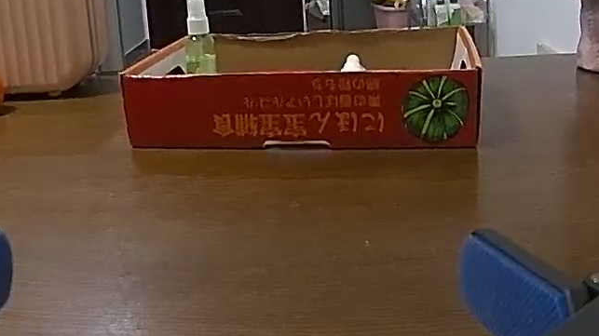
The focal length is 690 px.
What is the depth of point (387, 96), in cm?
57.6
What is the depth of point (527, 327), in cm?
10.1
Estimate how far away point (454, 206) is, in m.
0.46
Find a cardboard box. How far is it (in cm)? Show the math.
Location: (280, 89)
Edges: (122, 96), (480, 87)
Span in the image = √((480 − 122)² + (96 − 87)²) = 358 px
Actual span ≈ 32.0 cm
Distance from the camera = focal length × actual span ÷ span in the image = 690 × 32.0 ÷ 358 = 61.7 cm
